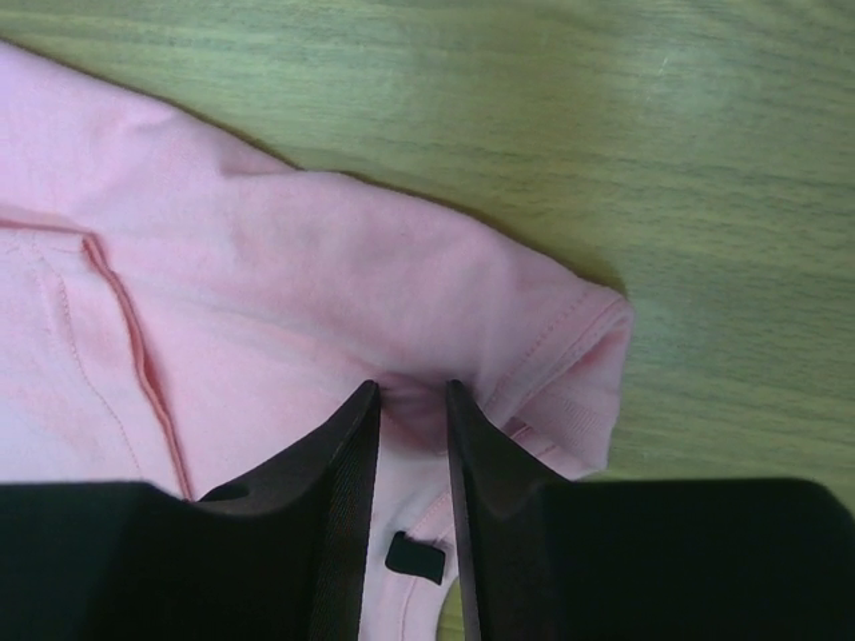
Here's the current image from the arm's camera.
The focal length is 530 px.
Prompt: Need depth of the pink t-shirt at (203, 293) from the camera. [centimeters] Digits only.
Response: 15.1

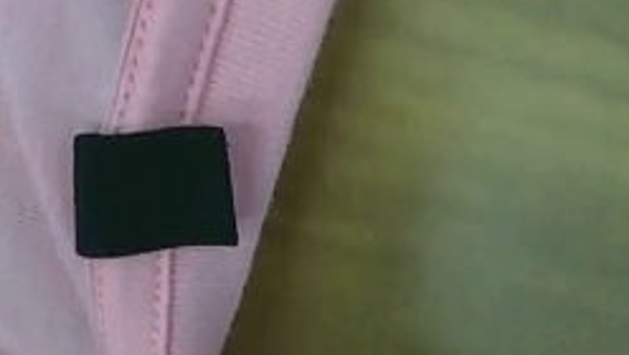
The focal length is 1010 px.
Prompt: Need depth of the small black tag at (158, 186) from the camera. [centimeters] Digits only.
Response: 12.8

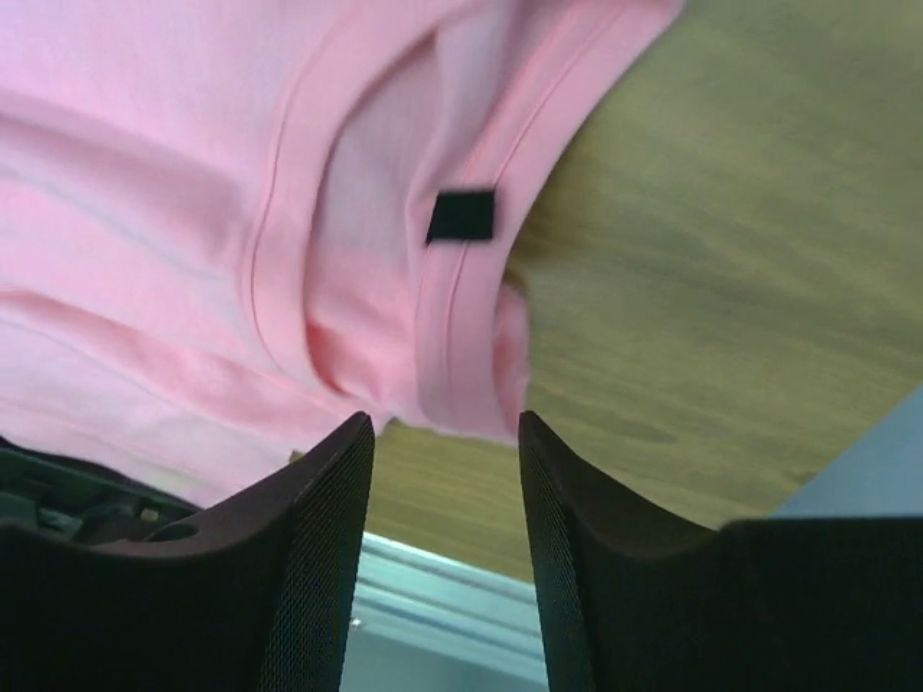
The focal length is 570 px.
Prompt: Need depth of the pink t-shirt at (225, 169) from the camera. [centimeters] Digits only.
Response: 17.4

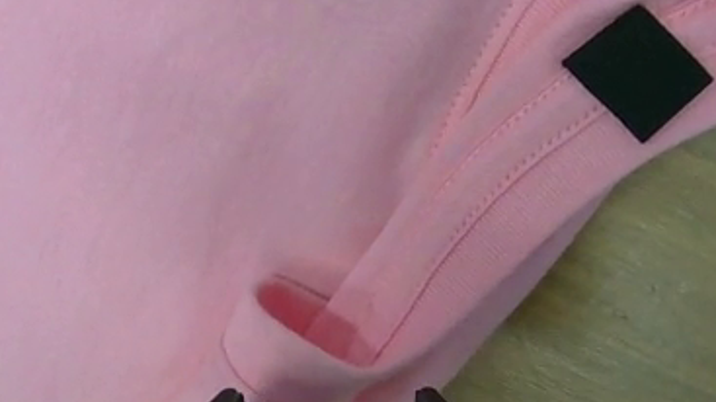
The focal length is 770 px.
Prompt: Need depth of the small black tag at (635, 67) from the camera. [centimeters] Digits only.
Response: 13.7

